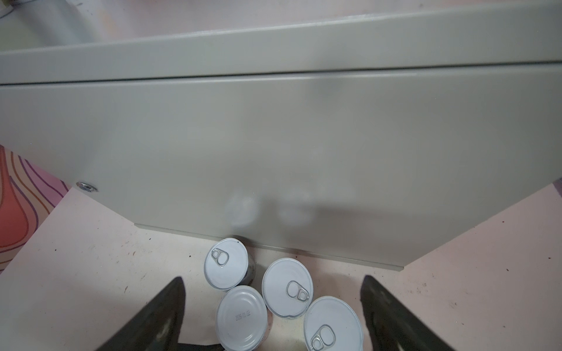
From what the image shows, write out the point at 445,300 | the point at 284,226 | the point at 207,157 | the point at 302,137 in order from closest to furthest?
the point at 302,137, the point at 207,157, the point at 284,226, the point at 445,300

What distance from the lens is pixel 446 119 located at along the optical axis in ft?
0.34

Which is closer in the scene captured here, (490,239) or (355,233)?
(355,233)

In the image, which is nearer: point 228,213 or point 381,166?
point 381,166

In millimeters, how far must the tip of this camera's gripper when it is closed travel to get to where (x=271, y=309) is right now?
224

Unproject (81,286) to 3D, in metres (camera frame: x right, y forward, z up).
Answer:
(-0.380, 0.397, -0.212)

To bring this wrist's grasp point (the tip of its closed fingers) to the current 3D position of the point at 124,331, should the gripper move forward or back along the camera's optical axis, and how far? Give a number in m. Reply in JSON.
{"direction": "back", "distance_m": 0.030}

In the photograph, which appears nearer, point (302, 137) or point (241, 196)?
point (302, 137)

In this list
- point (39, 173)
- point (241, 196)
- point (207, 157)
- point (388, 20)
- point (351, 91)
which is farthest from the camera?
point (39, 173)

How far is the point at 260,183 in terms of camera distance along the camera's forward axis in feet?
0.64

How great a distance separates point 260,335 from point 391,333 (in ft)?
0.81

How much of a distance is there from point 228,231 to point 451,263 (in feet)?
1.24

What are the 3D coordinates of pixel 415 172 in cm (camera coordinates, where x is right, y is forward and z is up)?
(10.5, 14.1, 0.2)

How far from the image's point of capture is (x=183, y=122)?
147 mm

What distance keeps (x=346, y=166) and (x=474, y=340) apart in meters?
0.34

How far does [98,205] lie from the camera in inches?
19.90

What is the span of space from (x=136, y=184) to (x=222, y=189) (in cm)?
12.8

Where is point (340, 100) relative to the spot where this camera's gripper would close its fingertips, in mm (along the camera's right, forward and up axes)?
(40, 13, 89)

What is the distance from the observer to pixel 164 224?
15.35 inches

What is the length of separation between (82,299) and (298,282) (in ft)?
1.39

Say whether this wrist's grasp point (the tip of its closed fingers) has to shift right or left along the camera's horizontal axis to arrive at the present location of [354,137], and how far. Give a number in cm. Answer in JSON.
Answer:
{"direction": "right", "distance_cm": 5.5}

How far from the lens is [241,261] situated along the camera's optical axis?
1.047ft

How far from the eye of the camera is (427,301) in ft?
0.99

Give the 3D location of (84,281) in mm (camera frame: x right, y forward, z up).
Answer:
(-380, 403, -205)

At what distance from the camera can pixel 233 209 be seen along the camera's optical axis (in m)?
0.26

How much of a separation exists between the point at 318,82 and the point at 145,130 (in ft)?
0.47

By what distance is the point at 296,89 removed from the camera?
107 mm
